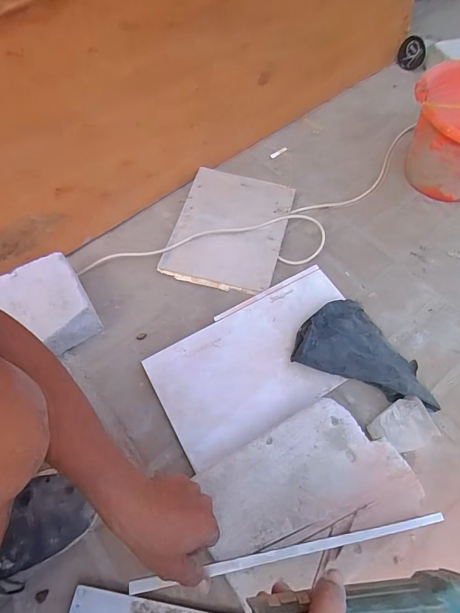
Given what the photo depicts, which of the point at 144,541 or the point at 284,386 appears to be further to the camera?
the point at 284,386

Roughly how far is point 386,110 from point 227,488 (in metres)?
1.03

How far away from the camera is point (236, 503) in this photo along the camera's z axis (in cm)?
46.2

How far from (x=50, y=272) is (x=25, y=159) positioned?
0.20m

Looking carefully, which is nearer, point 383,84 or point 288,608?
point 288,608

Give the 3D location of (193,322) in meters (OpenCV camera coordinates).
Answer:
(-0.072, 0.031, 0.672)

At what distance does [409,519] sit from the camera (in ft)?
1.45

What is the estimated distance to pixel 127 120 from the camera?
69.2cm

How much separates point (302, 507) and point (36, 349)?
0.38 metres

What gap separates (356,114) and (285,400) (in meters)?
0.82

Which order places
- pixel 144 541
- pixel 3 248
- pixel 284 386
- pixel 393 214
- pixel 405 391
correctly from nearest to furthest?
1. pixel 144 541
2. pixel 405 391
3. pixel 284 386
4. pixel 3 248
5. pixel 393 214

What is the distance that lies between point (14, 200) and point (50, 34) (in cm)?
27.4

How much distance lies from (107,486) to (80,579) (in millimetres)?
249

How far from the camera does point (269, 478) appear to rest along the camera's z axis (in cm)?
47.5

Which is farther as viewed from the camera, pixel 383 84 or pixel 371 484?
pixel 383 84

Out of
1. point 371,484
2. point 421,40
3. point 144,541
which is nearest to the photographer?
point 144,541

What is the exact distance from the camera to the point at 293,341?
2.090 ft

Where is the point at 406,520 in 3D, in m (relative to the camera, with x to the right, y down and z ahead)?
(0.225, 0.274, 0.443)

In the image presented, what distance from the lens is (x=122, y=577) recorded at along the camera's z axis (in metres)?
0.48

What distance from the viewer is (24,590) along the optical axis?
473 mm

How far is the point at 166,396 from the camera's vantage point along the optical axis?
0.59 metres

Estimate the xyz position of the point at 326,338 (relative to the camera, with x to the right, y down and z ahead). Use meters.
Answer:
(0.165, 0.055, 0.596)

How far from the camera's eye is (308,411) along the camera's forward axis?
1.710 feet
